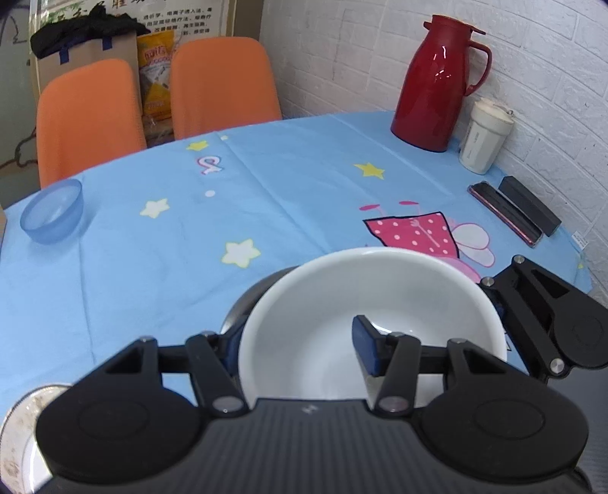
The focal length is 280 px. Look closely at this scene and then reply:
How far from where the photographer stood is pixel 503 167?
1.627 ft

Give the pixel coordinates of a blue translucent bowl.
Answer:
[53, 213]

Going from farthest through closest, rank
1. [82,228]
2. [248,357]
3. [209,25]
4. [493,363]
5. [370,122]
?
1. [209,25]
2. [370,122]
3. [82,228]
4. [248,357]
5. [493,363]

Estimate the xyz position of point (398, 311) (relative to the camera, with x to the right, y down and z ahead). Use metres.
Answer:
(0.049, 0.034, 0.156)

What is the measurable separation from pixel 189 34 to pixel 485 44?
118.5 centimetres

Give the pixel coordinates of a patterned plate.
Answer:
(19, 437)

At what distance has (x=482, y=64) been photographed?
16.66 inches

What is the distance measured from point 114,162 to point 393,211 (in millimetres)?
446

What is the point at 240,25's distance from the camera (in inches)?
39.00

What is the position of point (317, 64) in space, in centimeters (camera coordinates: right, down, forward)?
(1.1, -67.5, 84.9)

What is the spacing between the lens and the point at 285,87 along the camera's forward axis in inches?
41.59

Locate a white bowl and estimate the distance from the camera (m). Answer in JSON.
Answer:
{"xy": [342, 304], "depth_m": 0.152}

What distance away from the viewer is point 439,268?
0.14m

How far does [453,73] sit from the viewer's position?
0.42 m

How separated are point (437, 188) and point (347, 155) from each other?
0.16m

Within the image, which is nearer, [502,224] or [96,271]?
[96,271]

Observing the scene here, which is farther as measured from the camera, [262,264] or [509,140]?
[509,140]

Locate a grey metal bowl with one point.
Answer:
(247, 300)

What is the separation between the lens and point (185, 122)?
2.451 feet

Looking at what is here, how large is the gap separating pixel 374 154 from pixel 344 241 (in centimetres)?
24.1

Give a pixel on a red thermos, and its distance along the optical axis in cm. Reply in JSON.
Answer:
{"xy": [437, 84], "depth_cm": 44.2}

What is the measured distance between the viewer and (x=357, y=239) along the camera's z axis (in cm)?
31.2
